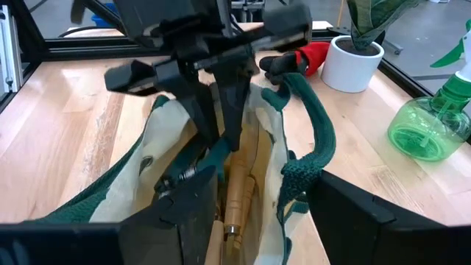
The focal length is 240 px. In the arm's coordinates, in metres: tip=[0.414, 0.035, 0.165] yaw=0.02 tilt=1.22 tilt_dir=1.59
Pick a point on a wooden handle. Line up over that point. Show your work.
Wooden handle: at (247, 199)
Where the gripper would land: (260, 175)
Error right in the picture ≈ -0.005 m
Error up in the picture ≈ 0.012 m (as if seen from straight overhead; perspective puts the point's pixel below the landing spot)
Picture right, in the arm's axes = (cos(yaw), sin(yaw)) = (cos(0.02), sin(0.02)) = (1.000, 0.020)
Picture up, in the arm's axes = (-sin(yaw), cos(yaw)) = (-0.020, 1.000)
Move = error right * picture right + error up * picture up = -0.005 * (1.000, 0.020) + 0.012 * (-0.020, 1.000) = (-0.005, 0.012) m
Target = tip + move = (0.414, 0.035) + (-0.005, 0.012) = (0.409, 0.047) m
Distance to move = sqrt((-0.005)^2 + 0.012^2) = 0.013 m
Lined up before moving (within 0.02 m)? 0.013 < 0.02, so yes
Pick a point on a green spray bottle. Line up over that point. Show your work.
Green spray bottle: at (429, 129)
Where the gripper would land: (260, 175)
Error right in the picture ≈ 0.251 m
Error up in the picture ≈ 0.177 m
Picture right, in the arm's axes = (cos(yaw), sin(yaw)) = (cos(0.02), sin(0.02)) = (1.000, 0.020)
Picture up, in the arm's axes = (-sin(yaw), cos(yaw)) = (-0.020, 1.000)
Move = error right * picture right + error up * picture up = 0.251 * (1.000, 0.020) + 0.177 * (-0.020, 1.000) = (0.247, 0.182) m
Target = tip + move = (0.414, 0.035) + (0.247, 0.182) = (0.661, 0.217) m
Distance to move = sqrt(0.247^2 + 0.182^2) = 0.307 m
Lined up before moving (within 0.02 m)? 0.307 >= 0.02, so no
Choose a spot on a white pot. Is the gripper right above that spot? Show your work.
White pot: at (349, 69)
Where the gripper would land: (260, 175)
Error right in the picture ≈ 0.193 m
Error up in the picture ≈ 0.334 m
Picture right, in the arm's axes = (cos(yaw), sin(yaw)) = (cos(0.02), sin(0.02)) = (1.000, 0.020)
Picture up, in the arm's axes = (-sin(yaw), cos(yaw)) = (-0.020, 1.000)
Move = error right * picture right + error up * picture up = 0.193 * (1.000, 0.020) + 0.334 * (-0.020, 1.000) = (0.186, 0.338) m
Target = tip + move = (0.414, 0.035) + (0.186, 0.338) = (0.600, 0.373) m
Distance to move = sqrt(0.186^2 + 0.338^2) = 0.386 m
Lined up (within 0.02 m)? 0.386 >= 0.02, so no
